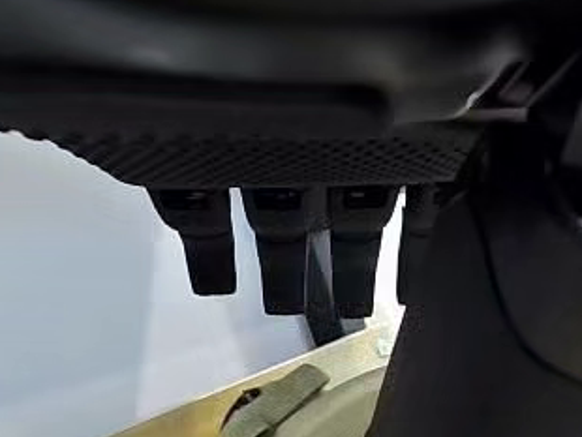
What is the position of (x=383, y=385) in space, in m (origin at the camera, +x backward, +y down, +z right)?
(-0.078, 0.024, 0.013)

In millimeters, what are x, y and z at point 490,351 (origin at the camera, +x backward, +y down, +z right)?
(-60, 15, 22)

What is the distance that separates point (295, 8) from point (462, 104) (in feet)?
0.067

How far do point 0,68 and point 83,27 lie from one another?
0.012 metres

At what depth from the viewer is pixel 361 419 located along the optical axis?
141 millimetres

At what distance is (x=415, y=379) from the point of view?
6.9 centimetres

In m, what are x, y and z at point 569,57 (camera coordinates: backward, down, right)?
(-0.055, -0.015, 0.027)

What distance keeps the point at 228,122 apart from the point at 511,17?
0.032 meters

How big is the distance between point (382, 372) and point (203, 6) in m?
0.108

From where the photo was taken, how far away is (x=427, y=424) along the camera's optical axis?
0.068 m

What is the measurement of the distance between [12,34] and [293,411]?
0.118 meters

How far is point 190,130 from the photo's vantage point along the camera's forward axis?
0.071 metres

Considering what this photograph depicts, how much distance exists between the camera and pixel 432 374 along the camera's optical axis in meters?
0.067

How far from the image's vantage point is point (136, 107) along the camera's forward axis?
0.066 meters

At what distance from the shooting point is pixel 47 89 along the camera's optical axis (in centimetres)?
6.4

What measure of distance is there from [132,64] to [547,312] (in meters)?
0.049

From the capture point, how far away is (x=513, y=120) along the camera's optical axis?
0.061 meters

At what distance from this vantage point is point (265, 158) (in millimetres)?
81
